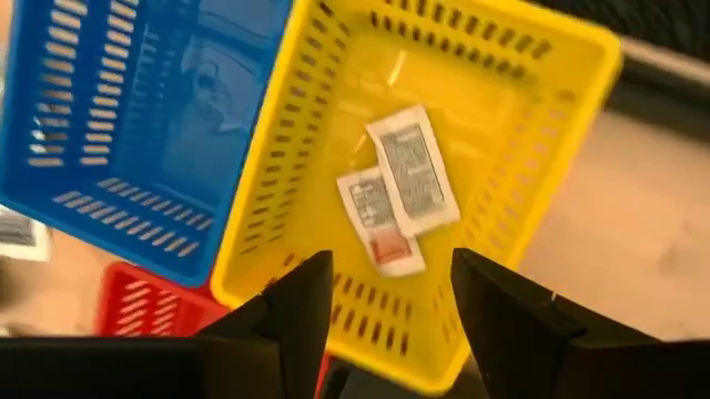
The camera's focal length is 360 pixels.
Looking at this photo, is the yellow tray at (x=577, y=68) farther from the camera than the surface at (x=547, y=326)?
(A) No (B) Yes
(B) Yes
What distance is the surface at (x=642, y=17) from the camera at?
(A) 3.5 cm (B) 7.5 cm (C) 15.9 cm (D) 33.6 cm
(C) 15.9 cm
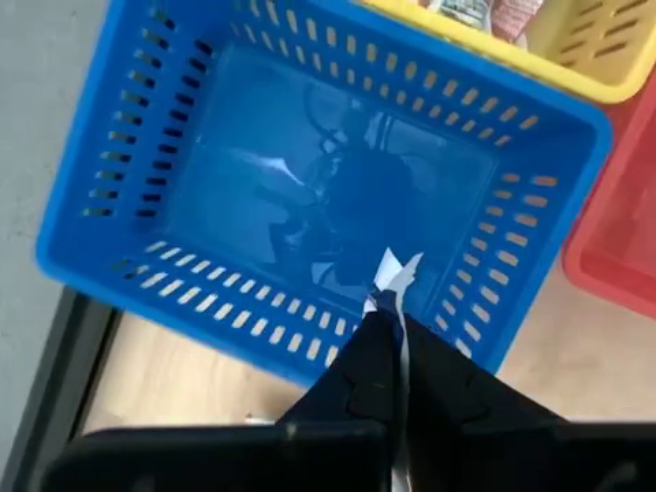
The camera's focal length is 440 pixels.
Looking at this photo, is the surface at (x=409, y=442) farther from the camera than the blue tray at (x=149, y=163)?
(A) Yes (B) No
(B) No
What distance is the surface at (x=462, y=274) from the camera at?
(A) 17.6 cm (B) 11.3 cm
(A) 17.6 cm
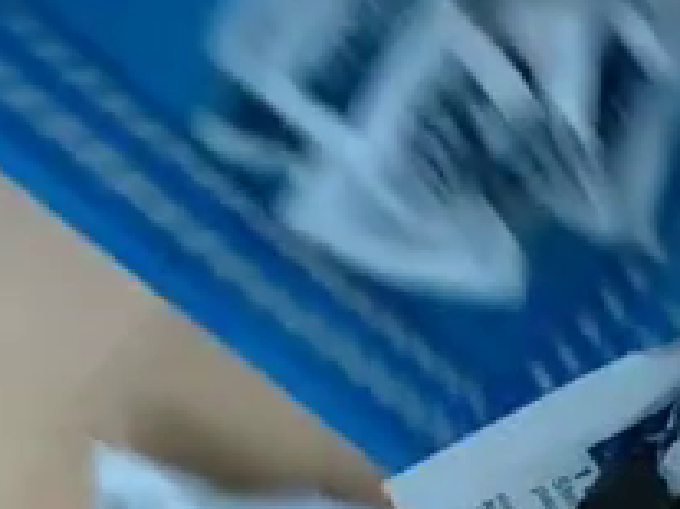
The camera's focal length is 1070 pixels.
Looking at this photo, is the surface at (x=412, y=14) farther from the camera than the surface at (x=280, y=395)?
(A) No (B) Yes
(A) No
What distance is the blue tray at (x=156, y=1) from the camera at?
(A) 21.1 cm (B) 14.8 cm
(A) 21.1 cm
